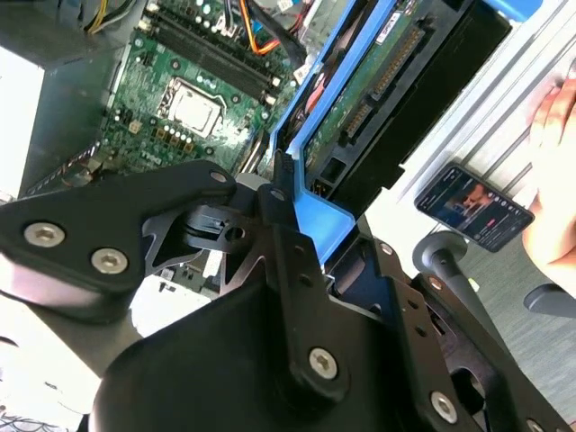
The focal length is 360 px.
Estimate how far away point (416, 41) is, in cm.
10.5
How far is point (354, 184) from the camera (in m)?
0.128
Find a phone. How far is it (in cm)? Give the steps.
Position in the image: (456, 198)
Endpoints: (459, 233), (489, 185)
Span in the image = √((489 - 459)² + (233 - 185)²) = 57 px
Real span ≈ 7.8 cm
Depth = focal length × real span / span in the image = 360 × 7.8 / 57 = 49.3 cm
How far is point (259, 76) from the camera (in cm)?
38.8
